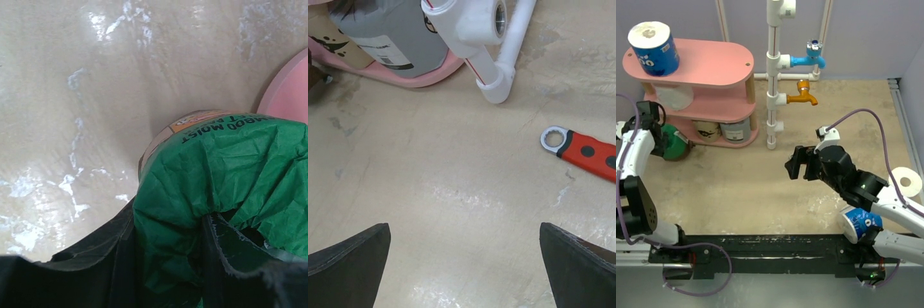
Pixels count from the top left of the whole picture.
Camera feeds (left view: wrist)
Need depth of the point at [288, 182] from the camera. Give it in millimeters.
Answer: About 113 mm.
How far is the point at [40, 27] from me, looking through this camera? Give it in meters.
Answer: About 0.209 m.
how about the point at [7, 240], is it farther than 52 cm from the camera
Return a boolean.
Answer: False
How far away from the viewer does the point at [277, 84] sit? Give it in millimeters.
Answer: About 220 mm.
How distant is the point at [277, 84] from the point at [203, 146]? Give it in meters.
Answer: About 0.151 m.
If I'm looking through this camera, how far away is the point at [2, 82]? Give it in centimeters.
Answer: About 21.6 cm.
